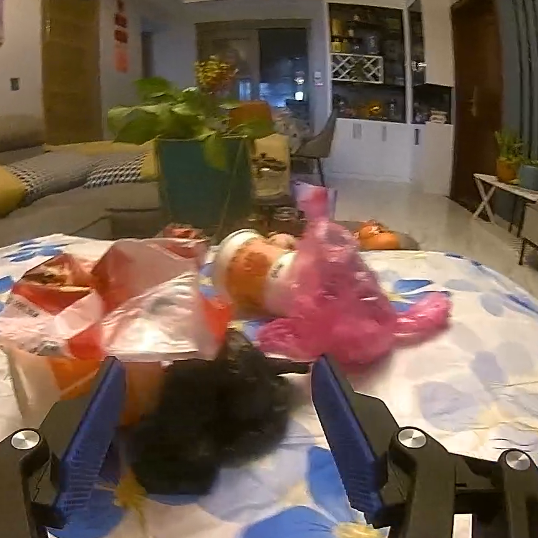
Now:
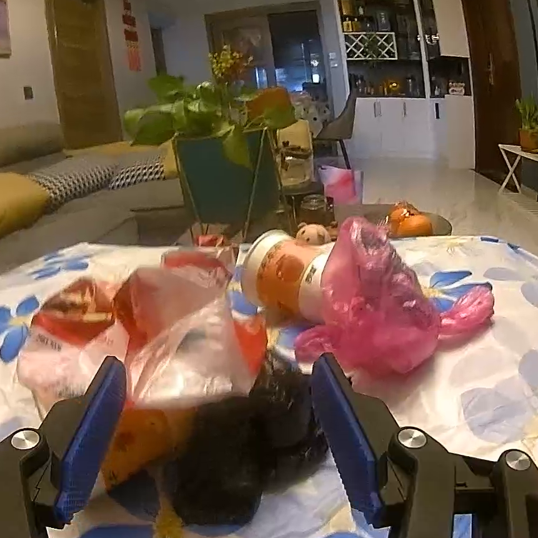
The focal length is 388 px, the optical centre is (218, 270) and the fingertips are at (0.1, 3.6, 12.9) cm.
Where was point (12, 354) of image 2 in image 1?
out of view
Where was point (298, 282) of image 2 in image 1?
[265, 276]
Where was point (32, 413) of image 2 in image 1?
[4, 383]
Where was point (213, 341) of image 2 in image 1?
[181, 308]
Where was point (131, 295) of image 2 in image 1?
[108, 267]
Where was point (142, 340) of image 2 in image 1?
[116, 304]
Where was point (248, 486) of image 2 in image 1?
[207, 458]
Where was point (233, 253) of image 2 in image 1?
[205, 247]
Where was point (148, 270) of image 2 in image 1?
[125, 244]
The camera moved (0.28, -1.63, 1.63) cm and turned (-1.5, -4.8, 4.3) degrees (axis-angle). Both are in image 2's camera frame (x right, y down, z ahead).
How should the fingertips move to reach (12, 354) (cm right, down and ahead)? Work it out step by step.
In image 1: out of view, so can't triangulate
Depth by eye ≈ 30.4 cm
Right of the camera ≈ -18.3 cm
Down from the camera ≈ 7.4 cm
Offset = (right, down, depth) − fingertips = (-18.3, 7.4, 30.4) − (0.1, 3.6, 12.9) = (-18.4, 3.8, 17.5) cm
Is that point where the fingertips would close? no
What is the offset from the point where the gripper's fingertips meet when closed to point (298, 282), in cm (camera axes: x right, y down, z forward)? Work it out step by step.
In image 1: (265, 276)
Lens distortion: small
Without the rotation = (265, 276) rotated by (1.5, 4.8, -4.3) degrees = (298, 261)
Disparity in y = 261 − 282 = -21 px
Pixels from centre = 261 − 270 = -9 px
Depth = (focal length × move down − pixels from centre × move ahead) ÷ disparity = (388 × (-1.63) − (-9) × 1.63) ÷ (-21) = (-632.44 − (-14.67)) ÷ (-21) = -617.77 ÷ (-21) = 29.4 cm
Right of the camera = (x − centre x) × depth ÷ focal length = (298 − 218) × 29.4 ÷ 388 = 6.1 cm
Down from the camera = (y − centre y) × depth ÷ focal length = (282 − 270) × 29.4 ÷ 388 = 0.9 cm
Offset = (right, down, depth) − fingertips = (6.1, 0.9, 29.4) − (0.1, 3.6, 12.9) = (6.0, -2.7, 16.5) cm
Is that point where the fingertips would close? no
